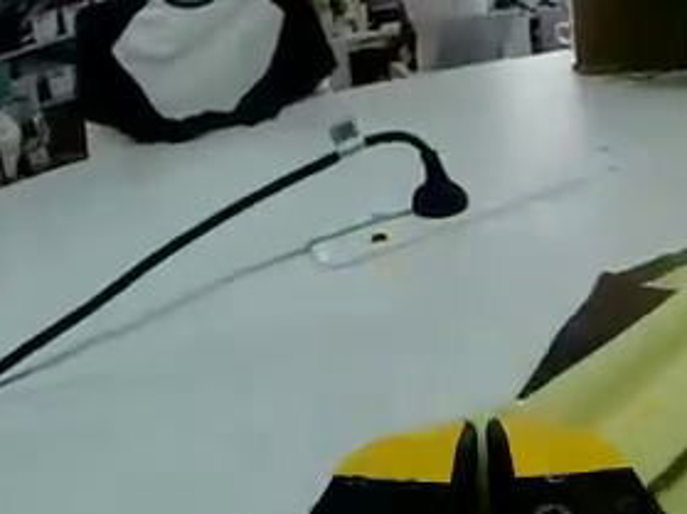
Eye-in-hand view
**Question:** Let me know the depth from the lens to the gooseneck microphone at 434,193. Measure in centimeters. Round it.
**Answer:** 33 cm

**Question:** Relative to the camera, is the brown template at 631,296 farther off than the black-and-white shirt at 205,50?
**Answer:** no

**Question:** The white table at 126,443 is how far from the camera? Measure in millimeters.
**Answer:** 196 mm

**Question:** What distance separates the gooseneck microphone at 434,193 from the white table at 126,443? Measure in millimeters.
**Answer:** 237 mm

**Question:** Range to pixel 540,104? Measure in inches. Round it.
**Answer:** 23 in

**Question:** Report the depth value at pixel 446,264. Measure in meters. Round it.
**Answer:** 0.28 m

